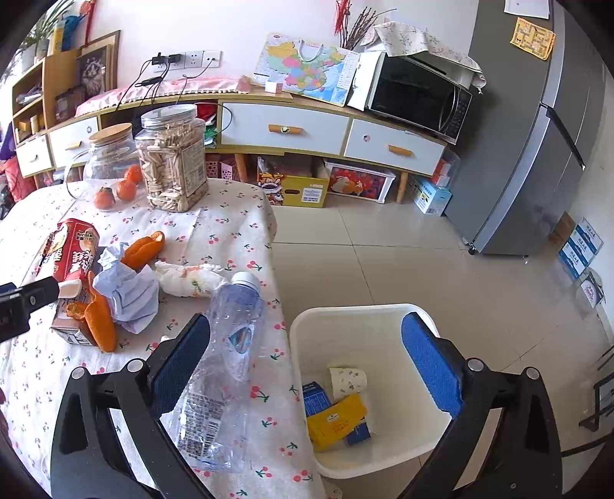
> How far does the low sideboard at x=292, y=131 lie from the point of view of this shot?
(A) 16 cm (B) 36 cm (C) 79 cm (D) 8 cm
(C)
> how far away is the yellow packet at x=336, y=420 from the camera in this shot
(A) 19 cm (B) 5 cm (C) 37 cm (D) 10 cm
(C)
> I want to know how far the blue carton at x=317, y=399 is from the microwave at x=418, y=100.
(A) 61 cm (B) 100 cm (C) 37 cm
(B)
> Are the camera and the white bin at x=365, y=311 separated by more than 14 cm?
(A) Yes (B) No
(A)
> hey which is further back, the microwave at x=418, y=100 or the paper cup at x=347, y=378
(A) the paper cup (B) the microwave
(B)
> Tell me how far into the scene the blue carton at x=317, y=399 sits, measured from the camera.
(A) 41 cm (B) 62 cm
(A)
